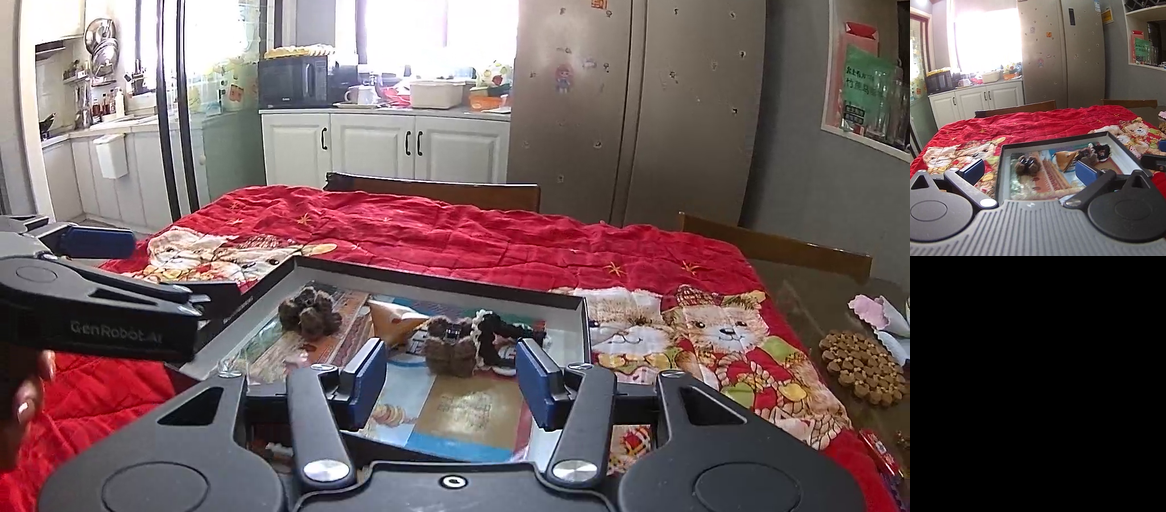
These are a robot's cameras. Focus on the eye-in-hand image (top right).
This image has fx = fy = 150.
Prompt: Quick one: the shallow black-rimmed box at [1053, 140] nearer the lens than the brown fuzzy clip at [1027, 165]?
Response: no

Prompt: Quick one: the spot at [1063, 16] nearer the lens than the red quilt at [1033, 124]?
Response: no

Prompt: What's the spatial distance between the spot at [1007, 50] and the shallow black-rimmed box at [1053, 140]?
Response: 2005mm

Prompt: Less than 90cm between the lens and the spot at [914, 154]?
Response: no

